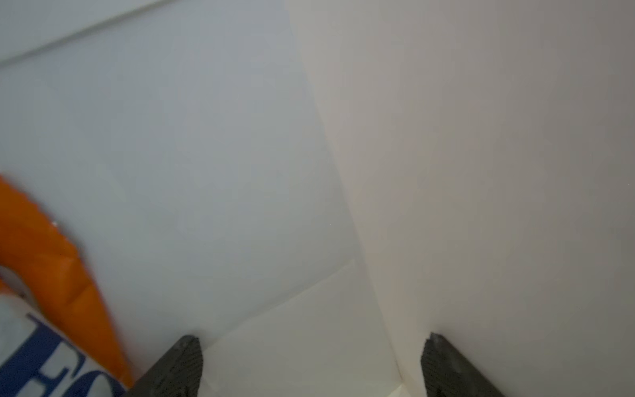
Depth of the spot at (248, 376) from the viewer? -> 11.1 cm
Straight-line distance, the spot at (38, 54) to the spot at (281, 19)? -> 6.5 cm
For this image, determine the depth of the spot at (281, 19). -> 8.2 cm
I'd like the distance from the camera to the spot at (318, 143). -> 9.5 cm
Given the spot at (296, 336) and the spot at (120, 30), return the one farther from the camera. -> the spot at (296, 336)
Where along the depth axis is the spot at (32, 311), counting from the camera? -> 7.0 cm
